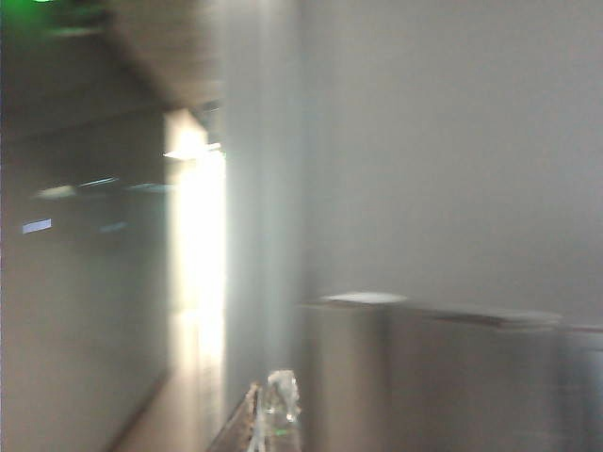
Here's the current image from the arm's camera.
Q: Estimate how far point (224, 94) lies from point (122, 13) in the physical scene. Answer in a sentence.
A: A string stretched from point (122, 13) to point (224, 94) would measure 2.670 meters.
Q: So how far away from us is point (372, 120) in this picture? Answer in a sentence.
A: Relative to the camera, point (372, 120) sits at a depth of 0.215 meters.
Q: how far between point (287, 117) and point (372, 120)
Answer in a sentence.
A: The vector from point (287, 117) to point (372, 120) has a length of 0.045 meters.
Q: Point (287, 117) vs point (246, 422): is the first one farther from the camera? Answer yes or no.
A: yes
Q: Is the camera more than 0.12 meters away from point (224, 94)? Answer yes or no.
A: yes
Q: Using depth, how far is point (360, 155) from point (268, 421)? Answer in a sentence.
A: Taking depth into account, point (360, 155) and point (268, 421) are 0.157 meters apart.
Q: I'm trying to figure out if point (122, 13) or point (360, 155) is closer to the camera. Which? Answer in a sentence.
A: Looking at point (122, 13) and point (360, 155), what sits nearer the lens is point (360, 155).
